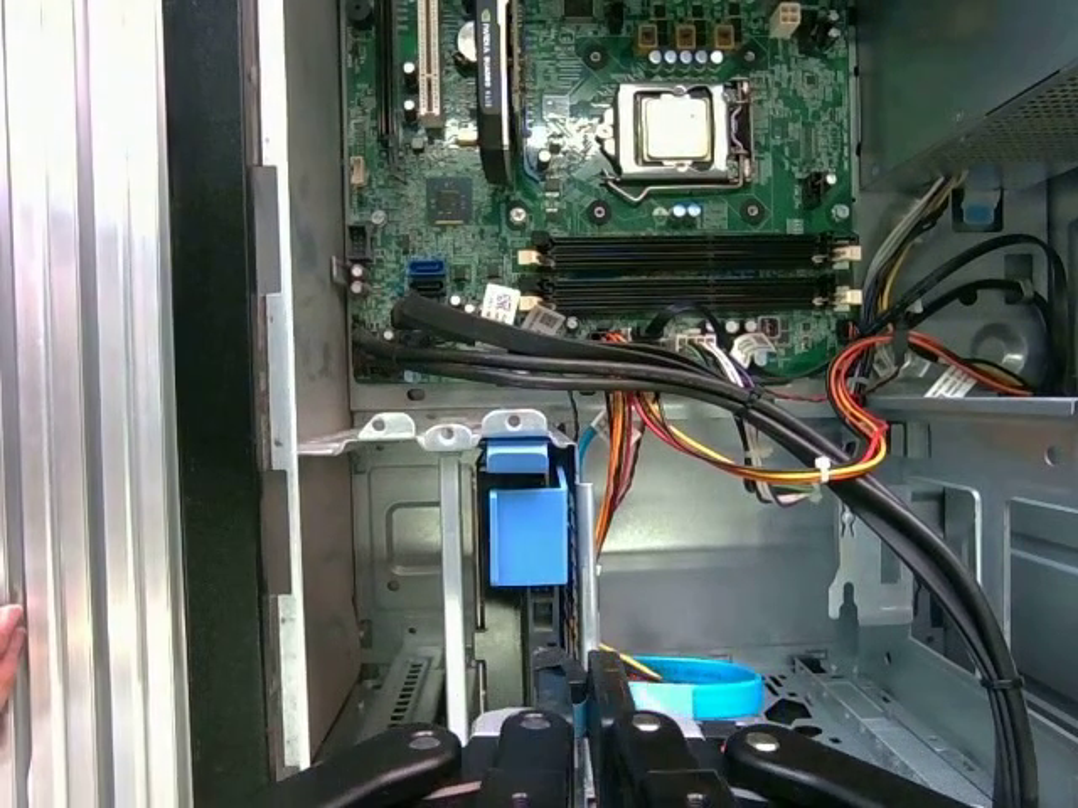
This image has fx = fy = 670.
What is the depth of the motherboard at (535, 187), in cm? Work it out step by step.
Actual span ≈ 24.3 cm
Opposite edges: (349, 187), (853, 187)
Span in the image = 853 − 349 = 504 px
Depth = focal length × actual span / span in the image = 670 × 24.3 / 504 = 32.3 cm
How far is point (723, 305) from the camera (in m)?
0.314
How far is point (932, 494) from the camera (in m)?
0.335
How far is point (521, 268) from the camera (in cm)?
31.5
